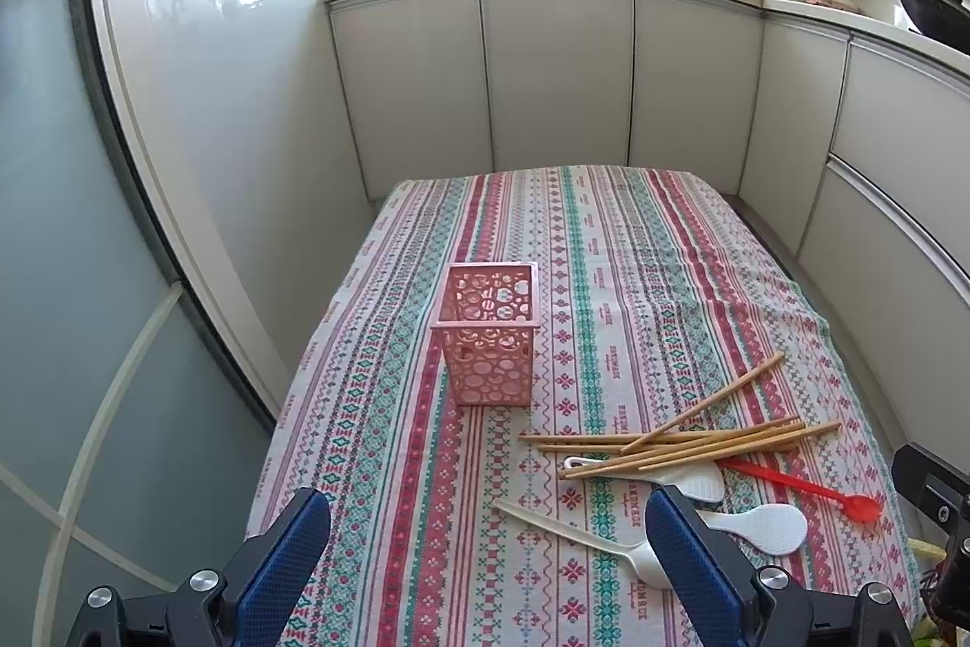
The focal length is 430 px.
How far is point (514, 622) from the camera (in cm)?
25.1
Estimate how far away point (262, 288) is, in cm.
67.7
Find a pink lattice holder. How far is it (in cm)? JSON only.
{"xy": [473, 326], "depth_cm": 29.6}
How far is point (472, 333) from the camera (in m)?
0.30
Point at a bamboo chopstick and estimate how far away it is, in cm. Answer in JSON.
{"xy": [749, 376], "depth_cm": 36.5}
